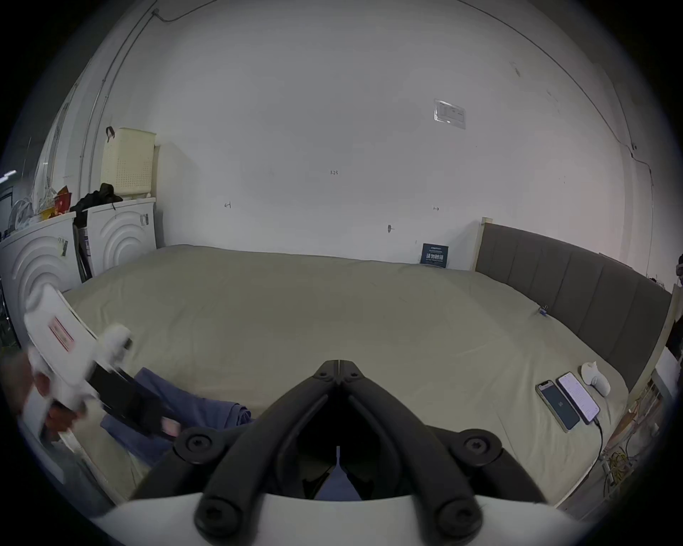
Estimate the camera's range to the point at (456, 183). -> Approximately 101.4 cm.
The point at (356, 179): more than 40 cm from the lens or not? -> Yes
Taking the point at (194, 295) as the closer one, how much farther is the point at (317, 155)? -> 47.2 cm.
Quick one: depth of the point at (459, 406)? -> I'd estimate 25.6 cm.
